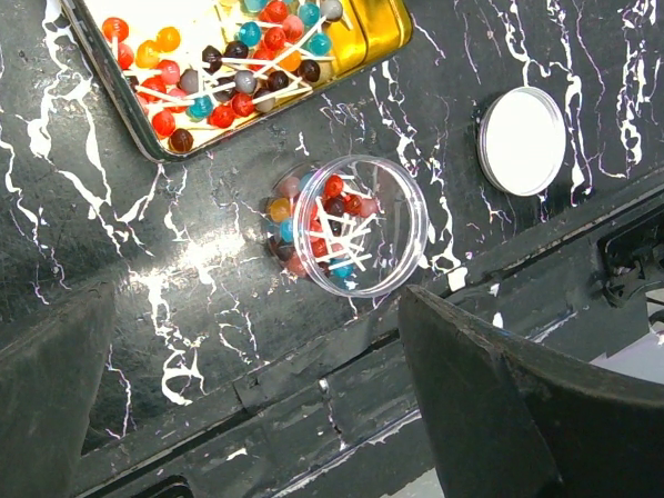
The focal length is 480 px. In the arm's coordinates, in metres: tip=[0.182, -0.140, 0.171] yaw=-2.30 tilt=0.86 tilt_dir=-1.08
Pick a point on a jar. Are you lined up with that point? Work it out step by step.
Jar: pixel (344, 209)
Going straight down, the gripper lands at: (162, 244)
Offset right in the image ≈ 0.117 m
Offset up in the image ≈ 0.020 m
Image right, in the arm's axes = (cos(yaw), sin(yaw)) = (cos(-2.30), sin(-2.30)) = (-0.666, -0.746)
Image up, in the arm's axes = (-sin(yaw), cos(yaw)) = (0.746, -0.666)
Move = offset right · image right + offset up · image up = 0.117 · (-0.666, -0.746) + 0.020 · (0.746, -0.666) = (-0.063, -0.101) m
New position = tip + move = (0.182, -0.140) + (-0.063, -0.101) = (0.119, -0.241) m
Distance to move = √((-0.063)² + (-0.101)²) = 0.119 m
Lined up (within 0.02 m)? 0.119 ≥ 0.02, so no
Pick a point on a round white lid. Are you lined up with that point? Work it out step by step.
Round white lid: pixel (524, 122)
Going straight down, the gripper lands at: (162, 244)
Offset right in the image ≈ 0.290 m
Offset up in the image ≈ 0.089 m
Image right, in the arm's axes = (cos(yaw), sin(yaw)) = (cos(-2.30), sin(-2.30)) = (-0.666, -0.746)
Image up, in the arm's axes = (-sin(yaw), cos(yaw)) = (0.746, -0.666)
Move = offset right · image right + offset up · image up = 0.290 · (-0.666, -0.746) + 0.089 · (0.746, -0.666) = (-0.127, -0.276) m
New position = tip + move = (0.182, -0.140) + (-0.127, -0.276) = (0.055, -0.416) m
Distance to move = √((-0.127)² + (-0.276)²) = 0.304 m
Lined up (within 0.02 m)? 0.304 ≥ 0.02, so no
